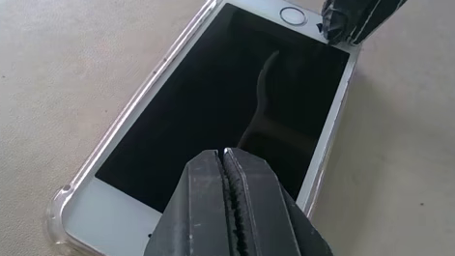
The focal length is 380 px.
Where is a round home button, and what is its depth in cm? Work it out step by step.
Location: (293, 15)
Edge pixels: (281, 10), (305, 22)
Span in the image = sqrt((305 - 281)**2 + (22 - 10)**2) = 27 px
Actual span ~ 1.1 cm
Depth = focal length * actual span / span in the image = 380 * 1.1 / 27 = 15.5 cm
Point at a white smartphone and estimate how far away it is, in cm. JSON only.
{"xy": [251, 80], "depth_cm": 13.4}
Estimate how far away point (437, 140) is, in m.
0.136
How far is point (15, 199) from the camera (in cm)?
10.3
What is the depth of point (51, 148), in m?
0.114
